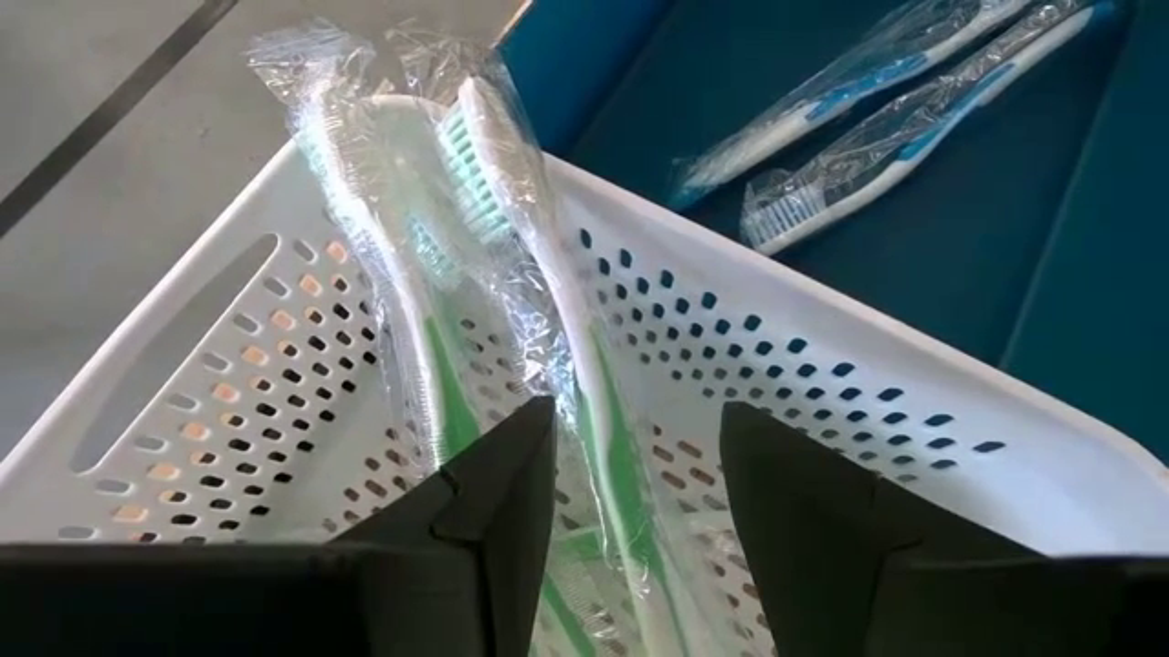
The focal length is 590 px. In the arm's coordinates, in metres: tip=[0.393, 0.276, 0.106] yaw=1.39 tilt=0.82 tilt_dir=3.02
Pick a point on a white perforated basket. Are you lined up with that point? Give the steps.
White perforated basket: pixel (258, 455)
Where the gripper would land, going straight down: (641, 458)
Offset right in the image ≈ -0.103 m
Offset up in the image ≈ 0.011 m
Image right, in the arm's axes = (cos(yaw), sin(yaw)) = (cos(1.39), sin(1.39)) = (0.180, 0.984)
Image up, in the arm's axes = (-sin(yaw), cos(yaw)) = (-0.984, 0.180)
Move = offset right · image right + offset up · image up = -0.103 · (0.180, 0.984) + 0.011 · (-0.984, 0.180) = (-0.029, -0.099) m
New position = tip + move = (0.393, 0.276) + (-0.029, -0.099) = (0.364, 0.177) m
Distance to move = √((-0.029)² + (-0.099)²) = 0.103 m
Lined up (within 0.02 m)? 0.103 ≥ 0.02, so no
